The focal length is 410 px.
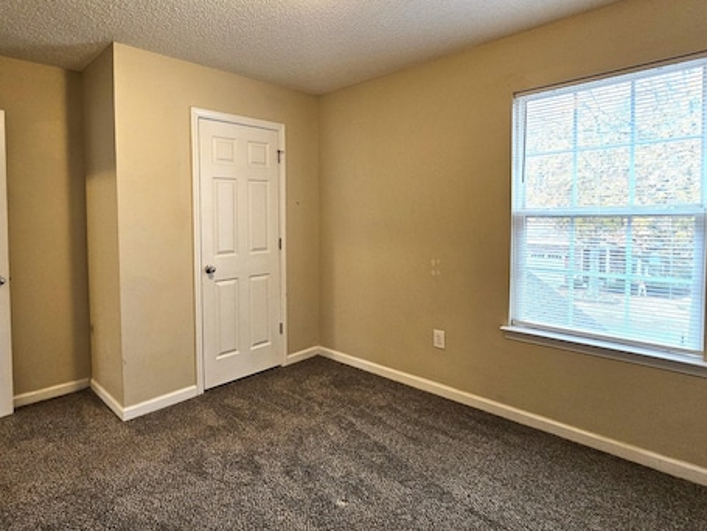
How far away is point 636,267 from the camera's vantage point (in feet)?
7.84

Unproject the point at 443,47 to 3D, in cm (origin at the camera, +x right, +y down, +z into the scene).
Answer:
(58, -146, 269)

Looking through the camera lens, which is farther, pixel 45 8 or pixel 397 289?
pixel 397 289

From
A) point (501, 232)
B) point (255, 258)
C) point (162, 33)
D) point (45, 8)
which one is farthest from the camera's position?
point (255, 258)

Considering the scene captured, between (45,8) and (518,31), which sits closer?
(45,8)

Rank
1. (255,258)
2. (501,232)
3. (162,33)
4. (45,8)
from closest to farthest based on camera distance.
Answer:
(45,8), (162,33), (501,232), (255,258)

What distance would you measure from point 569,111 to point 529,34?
52 cm

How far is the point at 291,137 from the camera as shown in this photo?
11.3 ft

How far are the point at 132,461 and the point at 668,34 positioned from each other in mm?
3465

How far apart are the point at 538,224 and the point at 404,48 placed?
4.64 feet

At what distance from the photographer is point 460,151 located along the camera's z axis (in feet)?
9.33

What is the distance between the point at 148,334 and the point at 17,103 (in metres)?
1.81

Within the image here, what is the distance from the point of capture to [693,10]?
2057 millimetres

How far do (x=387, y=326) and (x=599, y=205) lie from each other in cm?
167

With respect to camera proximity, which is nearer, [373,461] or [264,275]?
[373,461]

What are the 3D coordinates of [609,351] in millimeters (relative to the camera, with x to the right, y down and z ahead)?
(1334, 437, 2458)

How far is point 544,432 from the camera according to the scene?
271 centimetres

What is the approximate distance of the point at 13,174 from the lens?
8.01ft

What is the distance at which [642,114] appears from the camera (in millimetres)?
2262

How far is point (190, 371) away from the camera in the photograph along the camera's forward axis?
2.89m

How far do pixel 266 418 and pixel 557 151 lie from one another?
2.42 meters

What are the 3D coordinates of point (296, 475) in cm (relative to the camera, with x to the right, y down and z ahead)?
(-31, 104, 215)

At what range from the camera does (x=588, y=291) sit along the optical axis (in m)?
2.55
